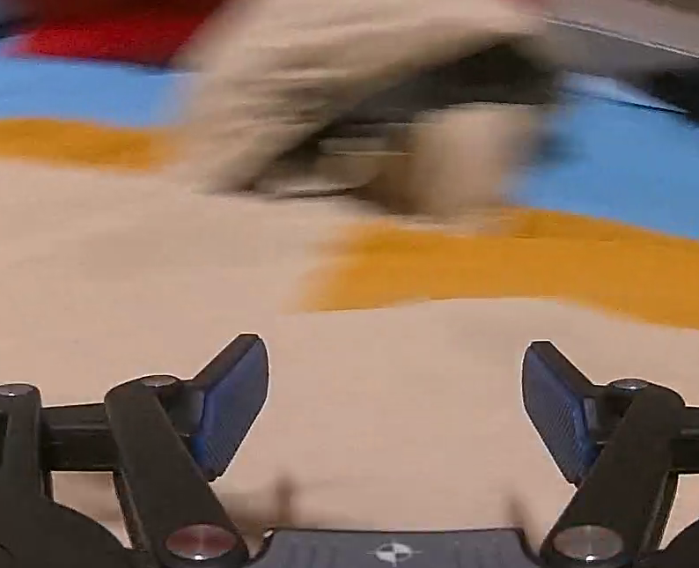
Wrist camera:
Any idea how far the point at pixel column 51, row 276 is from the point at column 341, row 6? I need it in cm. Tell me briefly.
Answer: About 27.8 centimetres.
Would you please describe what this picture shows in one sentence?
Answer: A black two-fingered gripper is held open over a surface with beige, orange and blue areas, while a blurry beige and black shape appears near the top.
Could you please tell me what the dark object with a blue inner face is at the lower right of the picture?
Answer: It is one of the gripper's fingers, with a blue pad at its tip.
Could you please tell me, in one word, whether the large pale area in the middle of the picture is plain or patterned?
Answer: Plain
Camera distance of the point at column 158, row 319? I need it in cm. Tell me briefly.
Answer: Maybe 33.4 centimetres.
